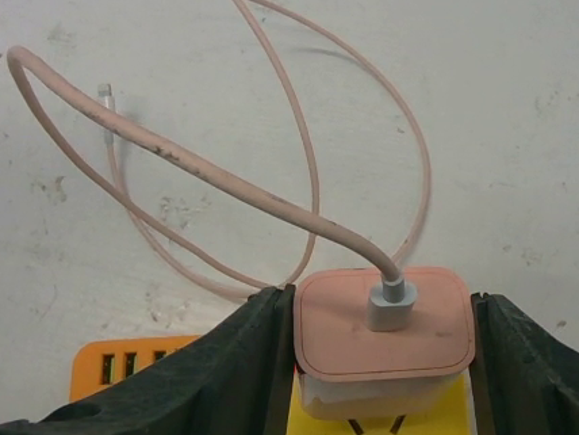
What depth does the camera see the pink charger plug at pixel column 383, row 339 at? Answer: The camera is 13.0 centimeters from the pink charger plug at pixel column 383, row 339.
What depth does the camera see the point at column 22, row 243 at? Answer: The camera is 32.6 centimeters from the point at column 22, row 243.
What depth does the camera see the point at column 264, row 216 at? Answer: The camera is 31.1 centimeters from the point at column 264, row 216.
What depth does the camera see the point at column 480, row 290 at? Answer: The camera is 27.8 centimeters from the point at column 480, row 290.
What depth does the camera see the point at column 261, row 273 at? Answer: The camera is 30.0 centimeters from the point at column 261, row 273.
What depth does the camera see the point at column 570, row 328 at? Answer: The camera is 26.4 centimeters from the point at column 570, row 328.
